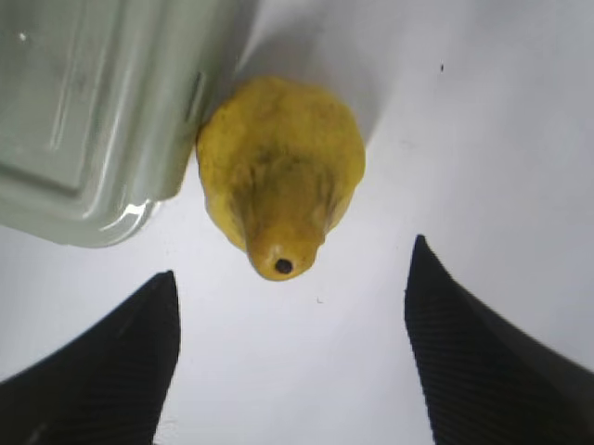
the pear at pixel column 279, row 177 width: 2.6 in
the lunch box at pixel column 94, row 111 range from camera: 6.2 in
